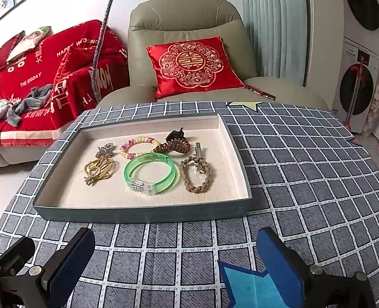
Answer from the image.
<question>How far does point (31, 62) sit from the tray at (142, 211)? Answer in meters.</question>
<answer>1.882</answer>
<question>Point (203, 97) and point (240, 55): distance? Answer in meters.</question>
<answer>0.505</answer>
<question>Give me the depth of the tray at (142, 211). Answer in meters.</question>
<answer>0.198</answer>
